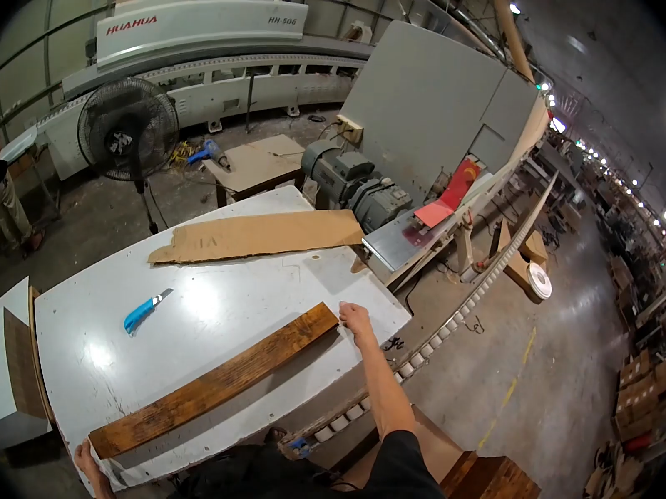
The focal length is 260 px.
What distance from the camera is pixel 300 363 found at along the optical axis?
0.63 meters

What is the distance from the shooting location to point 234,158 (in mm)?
1285

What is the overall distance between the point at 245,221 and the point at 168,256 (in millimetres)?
294

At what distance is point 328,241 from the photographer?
0.89 meters

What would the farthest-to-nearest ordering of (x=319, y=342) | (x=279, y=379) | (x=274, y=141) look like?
(x=274, y=141), (x=319, y=342), (x=279, y=379)

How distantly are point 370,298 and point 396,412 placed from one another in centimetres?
43.8

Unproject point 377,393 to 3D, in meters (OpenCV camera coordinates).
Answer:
(0.088, 0.280, 0.439)

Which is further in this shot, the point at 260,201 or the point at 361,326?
the point at 260,201

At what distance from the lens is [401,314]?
2.593 ft

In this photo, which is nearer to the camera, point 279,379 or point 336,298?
point 279,379

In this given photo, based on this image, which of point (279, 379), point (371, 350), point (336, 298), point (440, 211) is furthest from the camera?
point (440, 211)

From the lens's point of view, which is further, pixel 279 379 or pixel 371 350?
pixel 279 379

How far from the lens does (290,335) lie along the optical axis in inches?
23.75

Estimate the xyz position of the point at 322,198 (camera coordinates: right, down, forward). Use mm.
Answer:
(-67, -330, 1658)

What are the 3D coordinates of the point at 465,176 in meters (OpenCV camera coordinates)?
(0.512, -0.283, 0.878)

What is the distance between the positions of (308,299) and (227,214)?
0.42 m

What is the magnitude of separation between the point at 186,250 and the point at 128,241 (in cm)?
141.3

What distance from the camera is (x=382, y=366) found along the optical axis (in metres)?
0.48

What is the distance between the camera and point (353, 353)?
667 mm

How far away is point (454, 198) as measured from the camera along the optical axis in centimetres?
94.8

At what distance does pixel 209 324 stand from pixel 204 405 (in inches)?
9.46

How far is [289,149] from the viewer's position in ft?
5.06

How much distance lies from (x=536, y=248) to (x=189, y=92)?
4467 mm
